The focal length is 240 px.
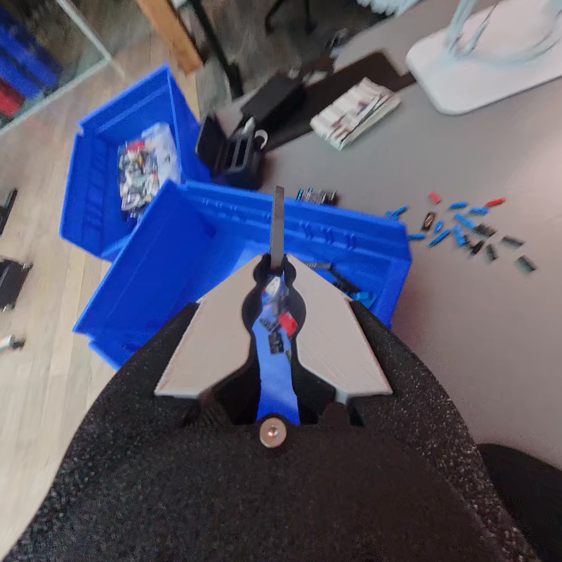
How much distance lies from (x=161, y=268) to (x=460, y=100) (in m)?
0.455

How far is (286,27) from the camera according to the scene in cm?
177.6

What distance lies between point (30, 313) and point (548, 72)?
2512 millimetres

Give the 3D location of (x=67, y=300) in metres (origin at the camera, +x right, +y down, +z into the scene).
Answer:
(-1.408, 0.128, 1.553)

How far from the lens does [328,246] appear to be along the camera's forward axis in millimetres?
254

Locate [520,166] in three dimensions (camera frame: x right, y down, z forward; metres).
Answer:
(0.264, -0.126, 0.260)

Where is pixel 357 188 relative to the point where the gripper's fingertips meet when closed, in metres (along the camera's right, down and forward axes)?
(0.104, -0.111, 0.167)

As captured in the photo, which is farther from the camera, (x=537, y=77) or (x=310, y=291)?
(x=537, y=77)

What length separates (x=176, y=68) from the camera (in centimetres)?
212.1

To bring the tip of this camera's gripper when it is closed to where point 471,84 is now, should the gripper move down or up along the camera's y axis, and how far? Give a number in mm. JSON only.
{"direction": "up", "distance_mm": 244}

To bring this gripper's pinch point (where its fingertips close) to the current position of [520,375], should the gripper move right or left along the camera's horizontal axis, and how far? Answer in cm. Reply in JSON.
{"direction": "right", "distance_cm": 20.7}

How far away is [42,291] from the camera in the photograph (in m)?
1.680

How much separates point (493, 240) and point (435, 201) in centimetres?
7.2

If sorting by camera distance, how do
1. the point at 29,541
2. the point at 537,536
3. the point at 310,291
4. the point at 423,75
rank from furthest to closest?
the point at 423,75 > the point at 537,536 > the point at 310,291 > the point at 29,541

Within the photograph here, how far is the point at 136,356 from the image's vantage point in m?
0.072

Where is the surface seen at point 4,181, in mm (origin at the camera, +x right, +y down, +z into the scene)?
(-3070, -1109, 2615)

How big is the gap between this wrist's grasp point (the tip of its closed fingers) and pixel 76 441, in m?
0.121

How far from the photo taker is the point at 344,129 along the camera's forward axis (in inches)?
13.67

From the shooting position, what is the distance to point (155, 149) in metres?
0.446

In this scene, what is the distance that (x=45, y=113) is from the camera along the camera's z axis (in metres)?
2.927

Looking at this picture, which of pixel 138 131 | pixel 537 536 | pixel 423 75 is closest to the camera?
pixel 537 536

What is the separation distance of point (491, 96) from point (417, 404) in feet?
1.378

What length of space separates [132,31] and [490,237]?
173.33 inches

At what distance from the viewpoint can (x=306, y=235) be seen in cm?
25.6

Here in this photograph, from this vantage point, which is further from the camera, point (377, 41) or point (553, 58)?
point (377, 41)

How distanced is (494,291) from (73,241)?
530mm

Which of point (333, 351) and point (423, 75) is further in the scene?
point (423, 75)
